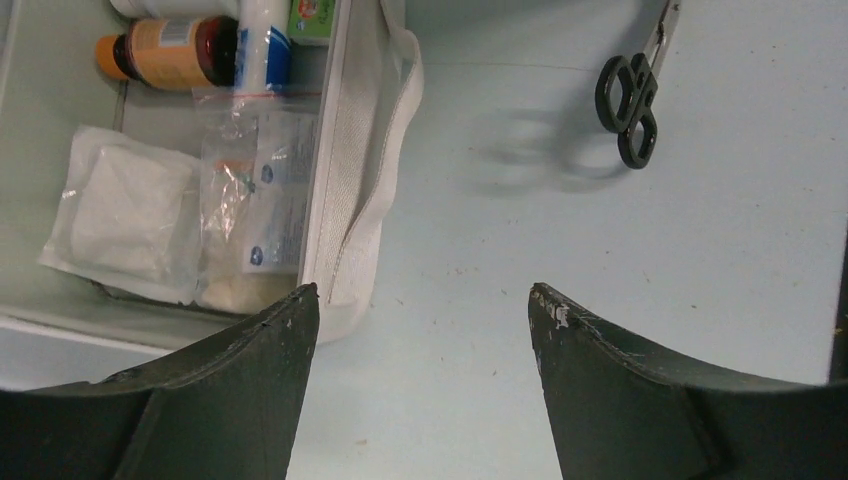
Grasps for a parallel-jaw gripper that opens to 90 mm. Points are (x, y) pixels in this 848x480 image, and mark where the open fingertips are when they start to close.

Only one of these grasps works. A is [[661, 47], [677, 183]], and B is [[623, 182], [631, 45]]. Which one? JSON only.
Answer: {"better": "B", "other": "slips"}

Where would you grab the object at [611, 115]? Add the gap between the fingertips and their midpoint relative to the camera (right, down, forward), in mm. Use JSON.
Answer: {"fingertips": [[568, 117], [664, 114]], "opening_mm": 47, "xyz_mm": [98, -65, 223]}

